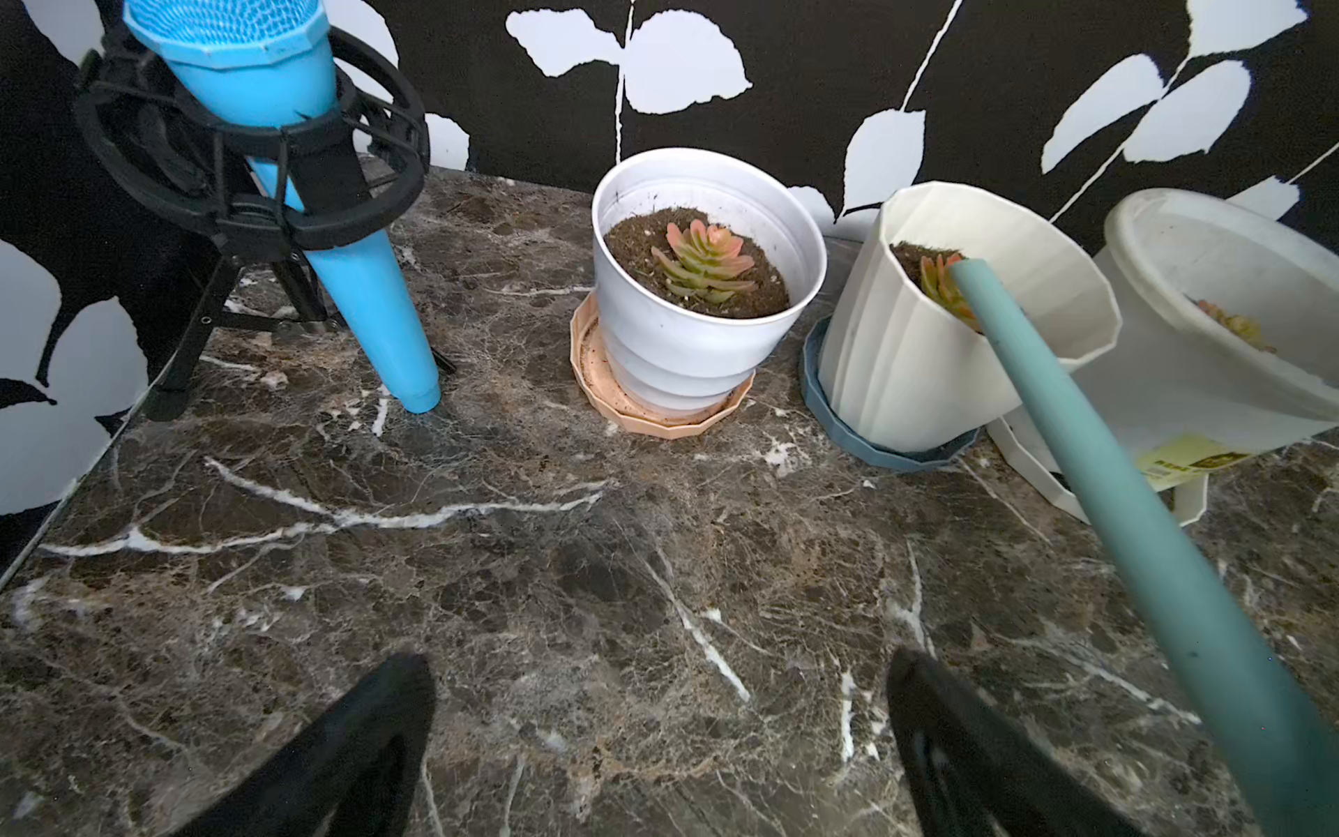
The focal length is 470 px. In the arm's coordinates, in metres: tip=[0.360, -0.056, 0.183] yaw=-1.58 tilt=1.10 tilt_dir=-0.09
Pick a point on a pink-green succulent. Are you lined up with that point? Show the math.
Pink-green succulent: at (708, 266)
Spot straight below the gripper: (607, 729)
Error right in the image ≈ 0.040 m
Error up in the image ≈ 0.203 m
Image right, in the arm's axes = (cos(yaw), sin(yaw)) = (cos(-1.58), sin(-1.58)) = (-0.009, -1.000)
Image up, in the arm's axes = (-sin(yaw), cos(yaw)) = (1.000, -0.009)
Move = error right · image right + error up · image up = 0.040 · (-0.009, -1.000) + 0.203 · (1.000, -0.009) = (0.203, -0.042) m
Target = tip + move = (0.360, -0.056) + (0.203, -0.042) = (0.563, -0.098) m
Distance to move = √(0.203² + (-0.042)²) = 0.207 m
Lined up (within 0.02 m)? 0.207 ≥ 0.02, so no
